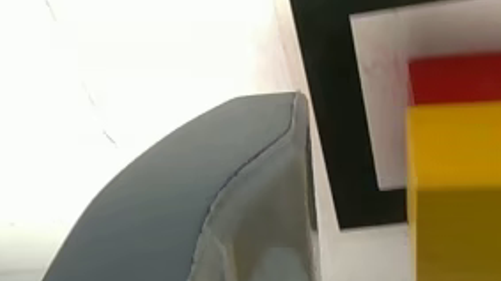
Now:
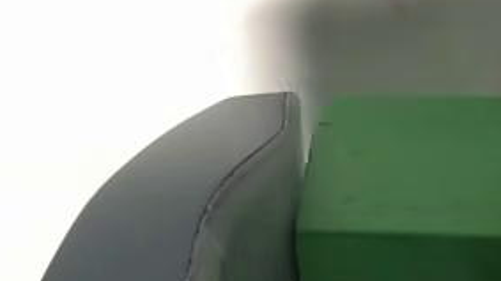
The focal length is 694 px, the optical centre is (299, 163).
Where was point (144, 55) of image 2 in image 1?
out of view
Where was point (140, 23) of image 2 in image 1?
out of view
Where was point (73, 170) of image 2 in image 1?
out of view
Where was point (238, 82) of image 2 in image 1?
out of view
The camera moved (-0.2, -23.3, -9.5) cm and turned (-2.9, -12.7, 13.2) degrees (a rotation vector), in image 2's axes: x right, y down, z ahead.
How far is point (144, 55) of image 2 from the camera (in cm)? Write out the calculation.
Match in image 1: out of view, so can't triangulate
Depth ≈ 16.3 cm
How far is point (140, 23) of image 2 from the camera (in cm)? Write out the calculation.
Match in image 1: out of view, so can't triangulate
Depth ≈ 15.8 cm
